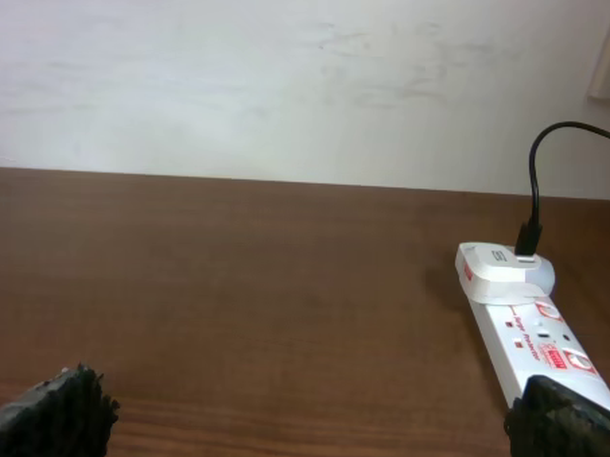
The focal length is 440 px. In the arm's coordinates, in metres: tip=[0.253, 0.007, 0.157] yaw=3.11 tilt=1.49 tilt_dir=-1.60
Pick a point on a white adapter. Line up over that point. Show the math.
White adapter: pixel (535, 348)
Spot straight below the gripper: below the image
Gap right in the image: about 0.163 m
Gap up in the image: about 0.168 m
Image right, in the arm's axes = (cos(yaw), sin(yaw)) = (cos(3.11), sin(3.11)) = (-1.000, 0.032)
Image up, in the arm's axes = (-sin(yaw), cos(yaw)) = (-0.032, -1.000)
Move = gap right * image right + gap up * image up = 0.163 * (-1.000, 0.032) + 0.168 * (-0.032, -1.000) = (-0.168, -0.163) m
Goal = tip + move = (0.253, 0.007) + (-0.168, -0.163) = (0.085, -0.156) m
Distance to move = sqrt((-0.168)^2 + (-0.163)^2) = 0.234 m
Lined up to begin with (within 0.02 m)? 0.234 >= 0.02, so no
